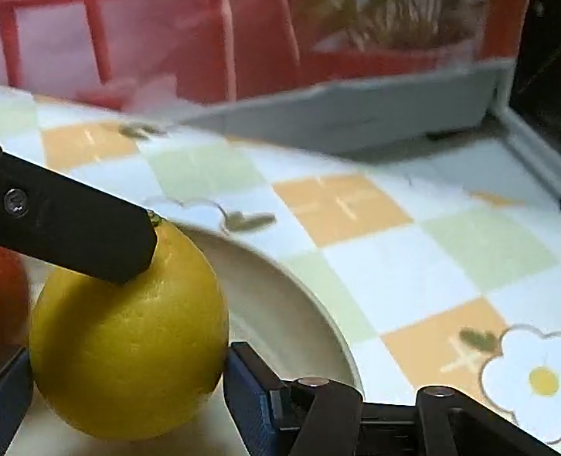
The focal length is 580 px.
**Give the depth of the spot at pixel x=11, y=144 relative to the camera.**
333 mm

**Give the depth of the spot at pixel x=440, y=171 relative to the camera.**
1124 mm

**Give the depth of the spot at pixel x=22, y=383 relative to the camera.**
114 mm

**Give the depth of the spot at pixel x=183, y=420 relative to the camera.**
132 mm

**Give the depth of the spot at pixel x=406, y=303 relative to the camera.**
243 mm

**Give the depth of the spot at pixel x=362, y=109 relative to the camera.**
1029 mm

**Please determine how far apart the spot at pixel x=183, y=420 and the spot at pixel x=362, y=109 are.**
949 mm

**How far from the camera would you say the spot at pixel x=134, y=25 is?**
770 mm

